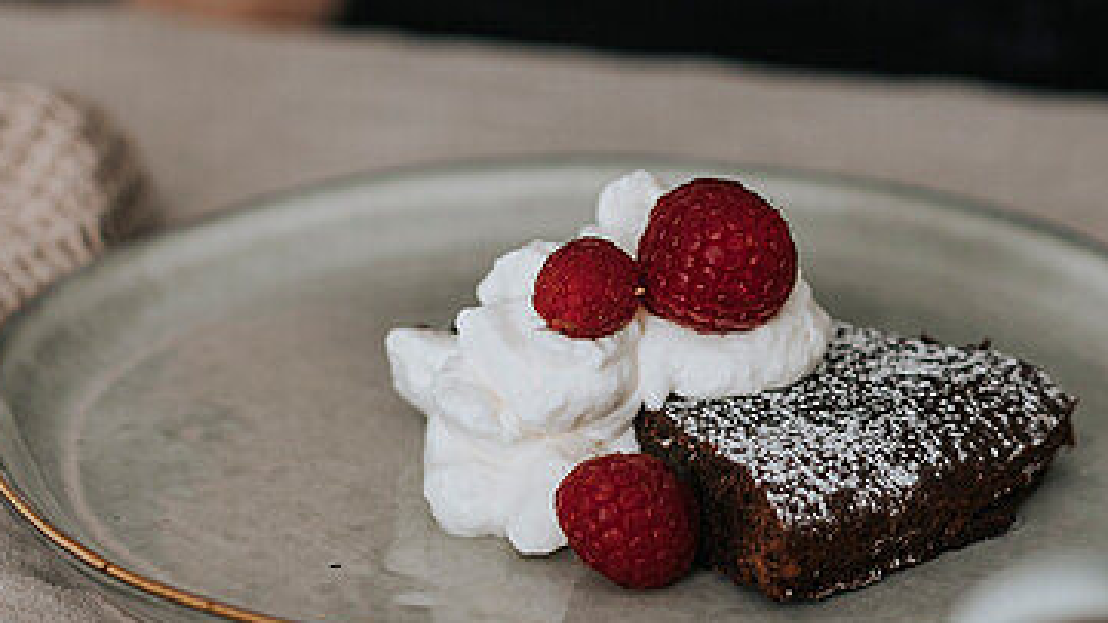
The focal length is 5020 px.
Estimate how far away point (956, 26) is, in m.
1.176
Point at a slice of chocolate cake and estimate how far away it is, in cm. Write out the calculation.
Position in the image: (863, 458)
Edge pixels: (701, 501), (1075, 409)
Apparent span = √((1075 - 701)² + (501 - 409)²) = 385 px
Actual span ≈ 6.2 cm
Distance from the camera = focal length · actual span / apparent span = 5020 · 6.2 / 385 = 80.8 cm
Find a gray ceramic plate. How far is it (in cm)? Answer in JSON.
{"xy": [320, 452], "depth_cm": 84.4}
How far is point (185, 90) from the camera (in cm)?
105.5
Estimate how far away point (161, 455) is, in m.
0.840
